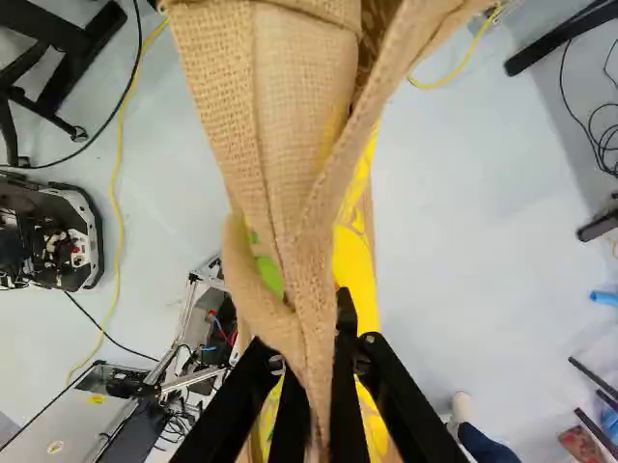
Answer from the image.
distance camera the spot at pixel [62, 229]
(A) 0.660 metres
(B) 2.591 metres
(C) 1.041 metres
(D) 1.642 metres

C

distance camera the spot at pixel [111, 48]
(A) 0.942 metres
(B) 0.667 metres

A

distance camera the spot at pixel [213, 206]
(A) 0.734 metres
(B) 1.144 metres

B

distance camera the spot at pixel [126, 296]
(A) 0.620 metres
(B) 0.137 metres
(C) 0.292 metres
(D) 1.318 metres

D

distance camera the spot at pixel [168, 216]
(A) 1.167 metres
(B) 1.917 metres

A

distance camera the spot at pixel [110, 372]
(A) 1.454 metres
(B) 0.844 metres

A

